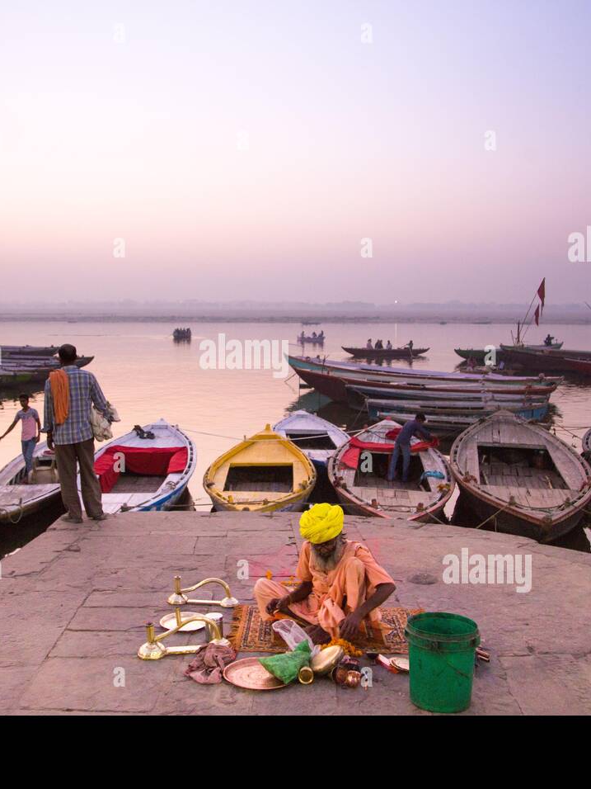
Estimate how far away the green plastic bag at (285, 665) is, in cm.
351.0
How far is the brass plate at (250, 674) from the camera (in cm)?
355.7
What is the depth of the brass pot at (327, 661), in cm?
355.9
